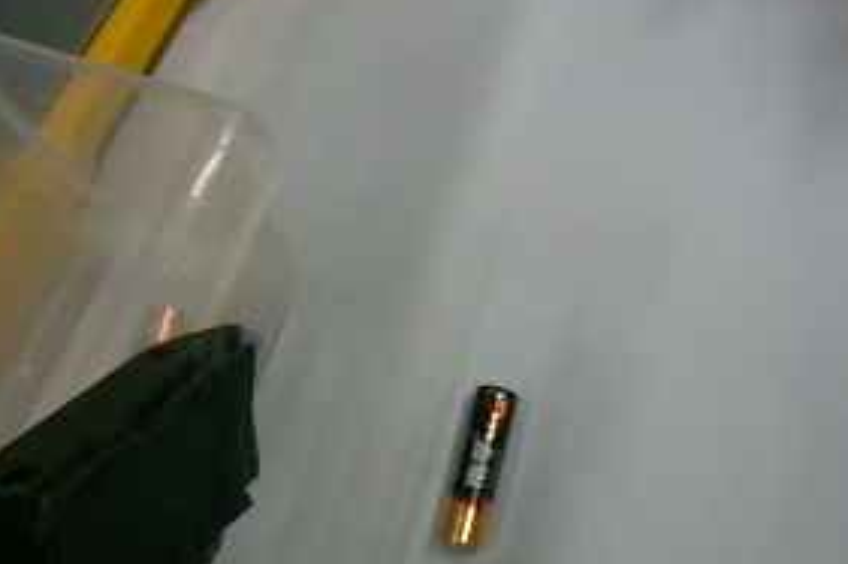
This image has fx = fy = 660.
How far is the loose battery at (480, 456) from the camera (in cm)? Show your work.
True size ≈ 4.9 cm
Opposite edges: (458, 548), (498, 387)
Apparent size = √((498 − 458)² + (548 − 387)²) = 166 px
Depth = focal length × true size ÷ apparent size = 660 × 4.9 ÷ 166 = 19.5 cm
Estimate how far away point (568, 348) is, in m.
0.224
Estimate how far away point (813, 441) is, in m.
0.215
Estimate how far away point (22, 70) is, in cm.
14.3
